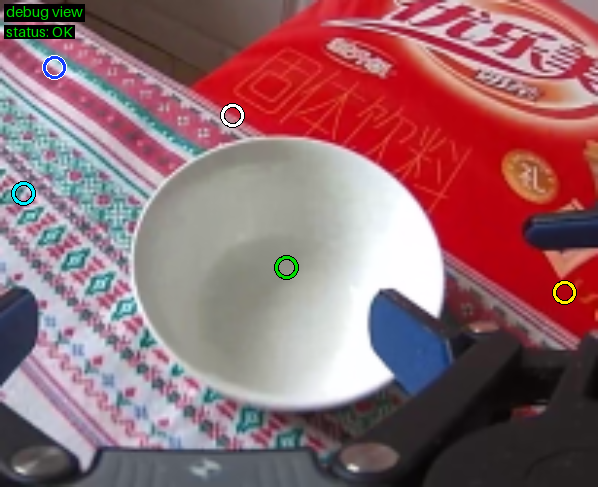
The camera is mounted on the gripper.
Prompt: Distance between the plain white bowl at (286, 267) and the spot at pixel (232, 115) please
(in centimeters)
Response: 11.6 cm.

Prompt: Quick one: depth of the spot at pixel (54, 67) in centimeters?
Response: 30.8 cm.

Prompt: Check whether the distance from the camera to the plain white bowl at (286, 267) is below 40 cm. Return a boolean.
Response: True

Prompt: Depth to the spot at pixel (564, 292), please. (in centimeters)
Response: 28.3 cm.

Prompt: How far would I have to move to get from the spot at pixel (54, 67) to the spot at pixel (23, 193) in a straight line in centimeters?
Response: 9.9 cm.

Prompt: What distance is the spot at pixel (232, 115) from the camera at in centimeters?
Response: 31.8 cm.

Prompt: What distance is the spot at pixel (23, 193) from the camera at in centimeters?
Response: 25.8 cm.

